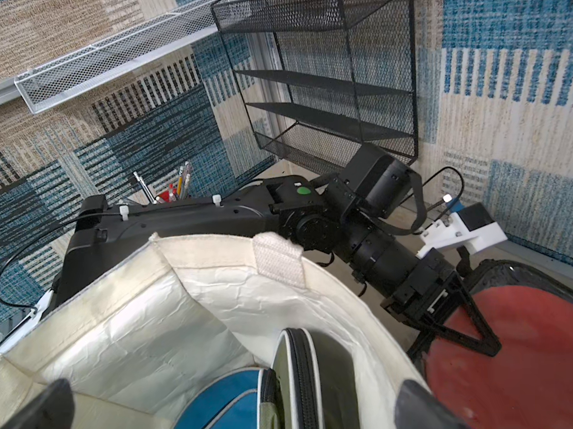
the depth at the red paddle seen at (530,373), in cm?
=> The depth is 38.8 centimetres.
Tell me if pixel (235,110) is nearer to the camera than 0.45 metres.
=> Nope
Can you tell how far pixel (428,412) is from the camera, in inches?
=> The depth is 3.4 inches.
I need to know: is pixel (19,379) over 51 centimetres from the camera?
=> Nope
